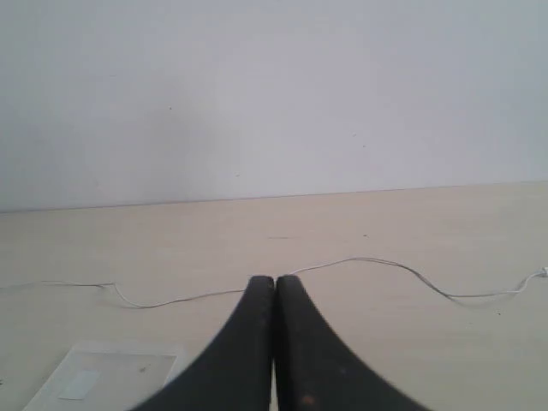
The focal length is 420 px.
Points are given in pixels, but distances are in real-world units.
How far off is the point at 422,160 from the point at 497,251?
195mm

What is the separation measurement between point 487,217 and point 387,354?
31.6 centimetres

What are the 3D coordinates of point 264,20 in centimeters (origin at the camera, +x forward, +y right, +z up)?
(59.4, -1.2, 23.8)

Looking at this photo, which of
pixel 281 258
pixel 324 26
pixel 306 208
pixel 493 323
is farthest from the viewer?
pixel 306 208

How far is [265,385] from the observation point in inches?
2.74

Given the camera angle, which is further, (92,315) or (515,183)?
(515,183)

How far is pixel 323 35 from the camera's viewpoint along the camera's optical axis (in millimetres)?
596

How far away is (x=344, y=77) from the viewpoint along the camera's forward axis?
24.35 inches

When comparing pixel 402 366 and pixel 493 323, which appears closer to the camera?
pixel 402 366

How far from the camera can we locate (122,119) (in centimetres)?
67.4

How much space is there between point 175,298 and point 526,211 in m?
0.497

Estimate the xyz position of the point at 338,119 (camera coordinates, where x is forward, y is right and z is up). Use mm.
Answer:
(647, 101, 108)

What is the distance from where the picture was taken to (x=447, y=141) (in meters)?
0.652

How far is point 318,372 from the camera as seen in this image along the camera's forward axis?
0.072 m

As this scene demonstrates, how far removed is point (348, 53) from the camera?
1.980ft

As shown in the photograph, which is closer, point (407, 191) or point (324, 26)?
point (324, 26)

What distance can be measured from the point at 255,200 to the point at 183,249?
171mm

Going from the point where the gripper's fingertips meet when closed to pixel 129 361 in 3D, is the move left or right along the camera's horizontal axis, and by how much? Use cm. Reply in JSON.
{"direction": "left", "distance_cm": 13.4}

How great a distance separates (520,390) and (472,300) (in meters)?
0.112

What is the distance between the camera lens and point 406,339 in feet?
1.308

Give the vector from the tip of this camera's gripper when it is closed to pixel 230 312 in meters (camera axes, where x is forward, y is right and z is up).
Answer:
(0.333, -0.044, -0.099)

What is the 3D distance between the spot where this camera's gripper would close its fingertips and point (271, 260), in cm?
42.1

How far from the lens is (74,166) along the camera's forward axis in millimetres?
716

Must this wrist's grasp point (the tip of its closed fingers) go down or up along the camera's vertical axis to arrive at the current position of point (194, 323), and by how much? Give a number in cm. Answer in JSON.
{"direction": "down", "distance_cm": 10.8}

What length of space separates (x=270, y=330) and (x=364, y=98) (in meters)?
0.580

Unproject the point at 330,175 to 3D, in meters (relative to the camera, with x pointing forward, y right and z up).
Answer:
(0.691, 0.094, 0.024)

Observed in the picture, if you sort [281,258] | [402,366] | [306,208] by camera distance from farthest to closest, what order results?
[306,208] → [281,258] → [402,366]
